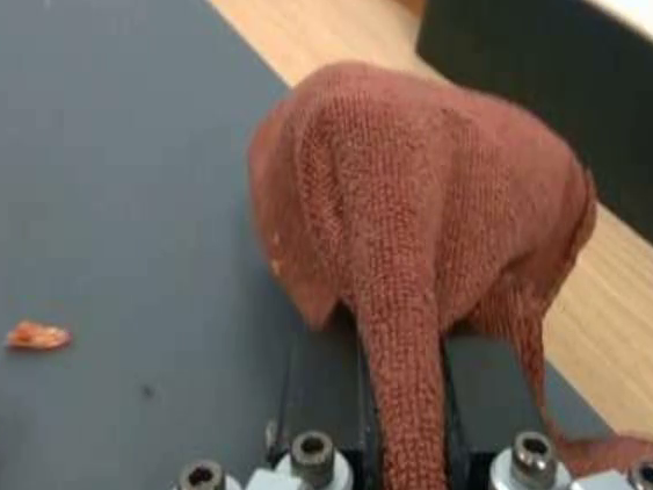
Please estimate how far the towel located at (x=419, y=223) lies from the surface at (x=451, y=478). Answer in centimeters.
I get 4.1 cm.
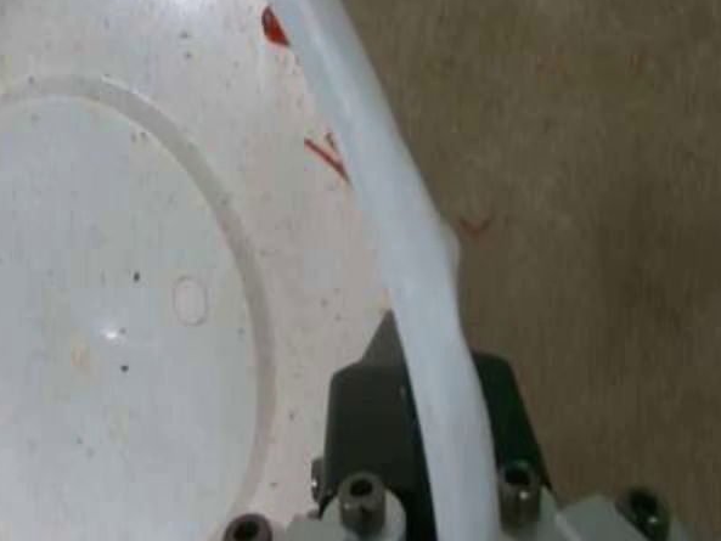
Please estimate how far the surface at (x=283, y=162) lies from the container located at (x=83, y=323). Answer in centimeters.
I get 7.7 cm.
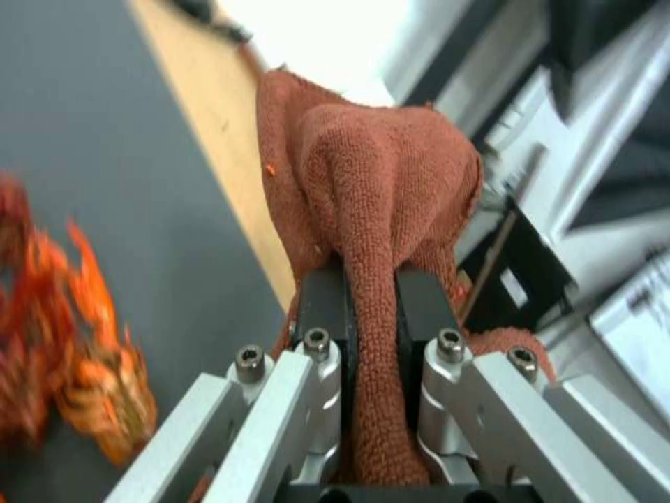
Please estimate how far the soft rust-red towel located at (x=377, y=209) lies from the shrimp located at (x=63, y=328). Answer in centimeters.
I get 17.5 cm.
